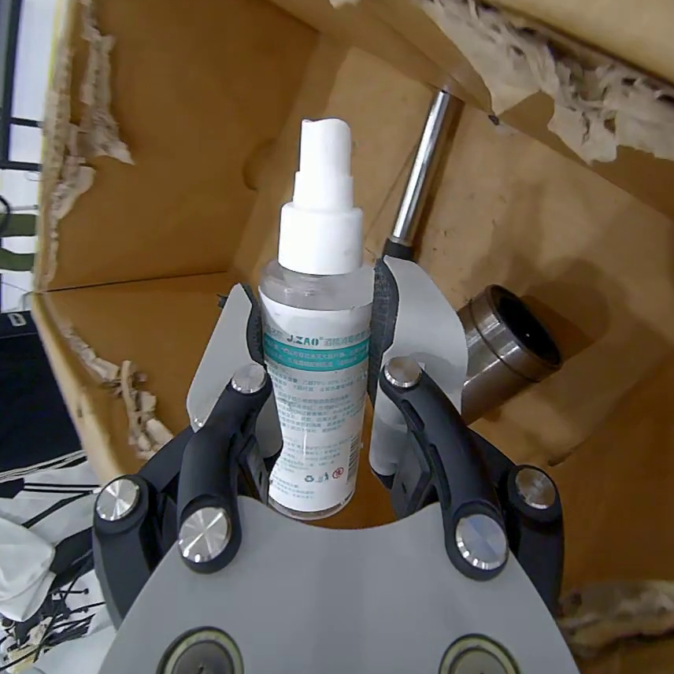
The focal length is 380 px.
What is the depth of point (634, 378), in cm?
18.1
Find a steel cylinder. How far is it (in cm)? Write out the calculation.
Position in the image: (509, 344)
Opposite edges: (465, 305), (518, 394)
Size in the image = sqrt((518 - 465)**2 + (394 - 305)**2) = 104 px
True size ~ 4.9 cm
Distance from the camera = focal length * true size / size in the image = 380 * 4.9 / 104 = 17.9 cm
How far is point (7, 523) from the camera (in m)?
1.075
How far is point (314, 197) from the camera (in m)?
0.107
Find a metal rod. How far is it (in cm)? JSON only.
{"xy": [421, 168], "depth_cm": 22.8}
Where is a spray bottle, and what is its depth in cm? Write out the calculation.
Position in the image: (320, 246)
Opposite edges: (264, 319), (369, 319)
Size in the image = 369 - 264 = 105 px
True size ~ 3.1 cm
Distance from the camera = focal length * true size / size in the image = 380 * 3.1 / 105 = 11.2 cm
